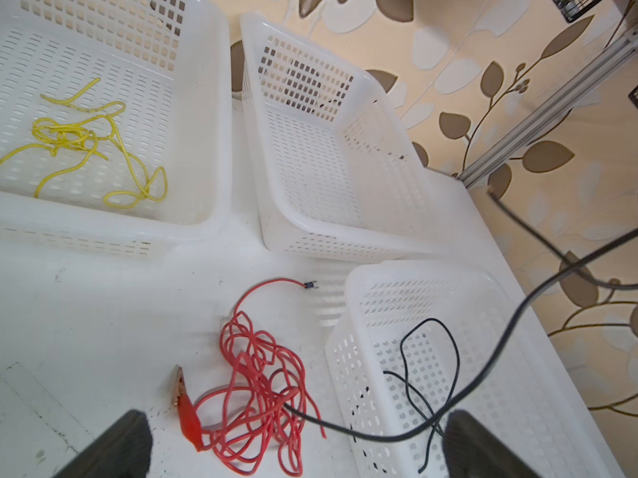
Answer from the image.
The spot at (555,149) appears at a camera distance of 29 inches.
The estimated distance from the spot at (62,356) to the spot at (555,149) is 37 inches.
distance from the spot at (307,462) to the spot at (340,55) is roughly 21 inches
